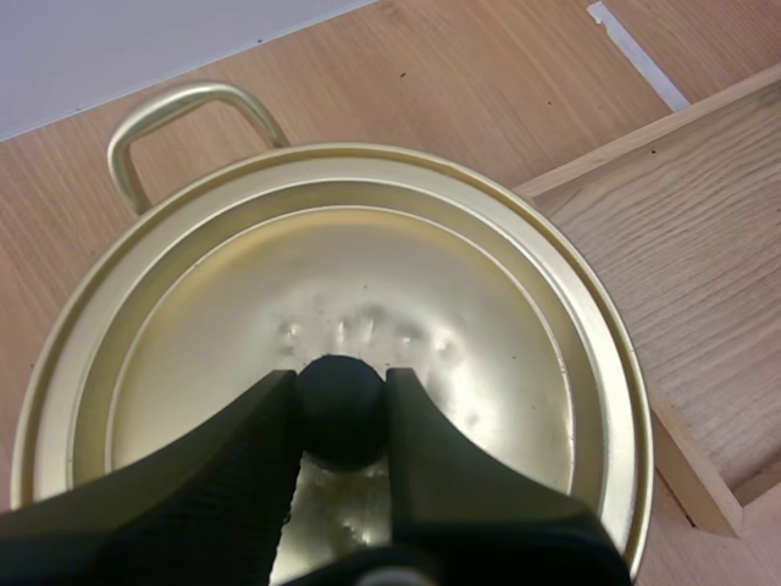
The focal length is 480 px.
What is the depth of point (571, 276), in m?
0.13
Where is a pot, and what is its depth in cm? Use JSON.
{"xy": [383, 255], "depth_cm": 13.3}
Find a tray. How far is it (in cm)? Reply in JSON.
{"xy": [671, 208], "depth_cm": 22.4}
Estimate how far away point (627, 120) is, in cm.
24.4
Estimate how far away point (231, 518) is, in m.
0.08
